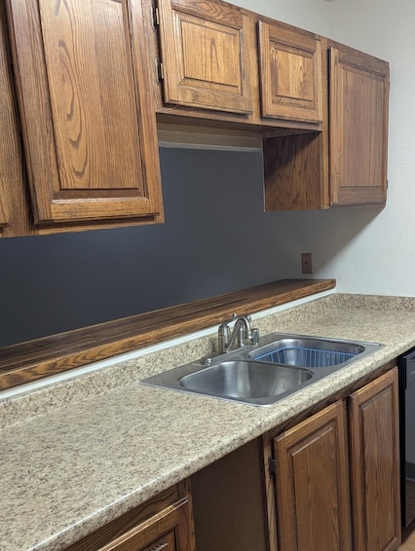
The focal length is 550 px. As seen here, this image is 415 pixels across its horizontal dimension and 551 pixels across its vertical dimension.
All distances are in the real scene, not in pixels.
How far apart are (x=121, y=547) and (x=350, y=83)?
1.96 metres

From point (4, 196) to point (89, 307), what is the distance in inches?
107

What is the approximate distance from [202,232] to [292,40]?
160 centimetres

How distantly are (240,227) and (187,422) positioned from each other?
6.18 ft

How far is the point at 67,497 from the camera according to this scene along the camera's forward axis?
1.07 metres

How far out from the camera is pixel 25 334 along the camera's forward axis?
13.6 ft

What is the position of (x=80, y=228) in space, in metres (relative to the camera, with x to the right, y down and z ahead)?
(-0.32, -0.12, 1.45)

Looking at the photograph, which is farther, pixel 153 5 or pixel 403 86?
pixel 403 86

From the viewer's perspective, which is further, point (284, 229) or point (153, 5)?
point (284, 229)

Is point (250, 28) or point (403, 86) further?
point (403, 86)

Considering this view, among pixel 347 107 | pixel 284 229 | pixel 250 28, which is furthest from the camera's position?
pixel 284 229

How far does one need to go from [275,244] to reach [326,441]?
5.07 feet

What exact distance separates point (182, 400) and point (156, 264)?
2187mm

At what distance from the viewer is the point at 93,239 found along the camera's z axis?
3845mm

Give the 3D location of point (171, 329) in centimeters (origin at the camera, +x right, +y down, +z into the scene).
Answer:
(-12, 19, 195)

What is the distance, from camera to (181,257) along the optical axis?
11.9 feet

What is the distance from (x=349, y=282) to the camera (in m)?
2.83

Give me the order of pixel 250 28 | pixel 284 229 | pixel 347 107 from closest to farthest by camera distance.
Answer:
1. pixel 250 28
2. pixel 347 107
3. pixel 284 229

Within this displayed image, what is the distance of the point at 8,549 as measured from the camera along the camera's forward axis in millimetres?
898

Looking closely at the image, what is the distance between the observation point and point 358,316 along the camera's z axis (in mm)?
2585

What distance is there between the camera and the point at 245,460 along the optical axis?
4.78ft

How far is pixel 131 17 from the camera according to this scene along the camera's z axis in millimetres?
1504

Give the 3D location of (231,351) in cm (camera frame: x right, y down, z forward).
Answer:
(9, 29, 207)
